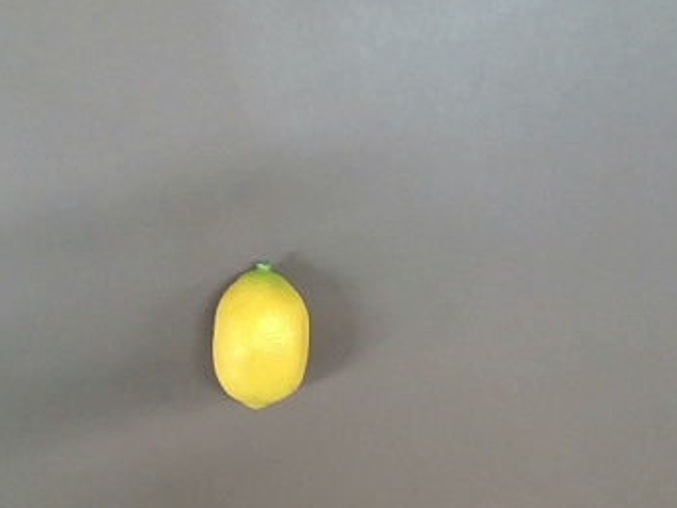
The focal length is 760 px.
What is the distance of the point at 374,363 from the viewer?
0.531m

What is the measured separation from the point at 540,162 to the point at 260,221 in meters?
0.189

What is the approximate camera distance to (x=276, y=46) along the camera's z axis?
487mm

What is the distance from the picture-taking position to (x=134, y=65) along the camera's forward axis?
491 millimetres

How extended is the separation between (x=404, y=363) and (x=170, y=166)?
20.8cm

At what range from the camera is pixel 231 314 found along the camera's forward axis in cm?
47.5

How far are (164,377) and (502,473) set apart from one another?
0.828ft

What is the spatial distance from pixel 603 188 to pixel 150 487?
1.253 ft

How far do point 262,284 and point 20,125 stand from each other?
0.191 metres

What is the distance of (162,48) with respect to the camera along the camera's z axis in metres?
0.488

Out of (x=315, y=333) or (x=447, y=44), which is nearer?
(x=447, y=44)

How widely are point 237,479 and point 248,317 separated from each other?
15.0 centimetres

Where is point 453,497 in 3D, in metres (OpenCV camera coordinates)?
(0.084, 0.178, 0.552)

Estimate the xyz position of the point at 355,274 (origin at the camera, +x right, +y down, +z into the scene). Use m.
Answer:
(0.012, 0.014, 0.517)

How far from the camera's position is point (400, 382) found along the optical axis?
0.533 m

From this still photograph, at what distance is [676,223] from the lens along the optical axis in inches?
19.98

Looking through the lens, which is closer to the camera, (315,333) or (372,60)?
(372,60)

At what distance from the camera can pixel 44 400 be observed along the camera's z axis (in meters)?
0.539

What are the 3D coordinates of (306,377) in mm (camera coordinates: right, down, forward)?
(-23, 86, 533)

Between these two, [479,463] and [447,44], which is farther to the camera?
[479,463]

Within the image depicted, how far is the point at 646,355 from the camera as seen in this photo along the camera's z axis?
20.76 inches
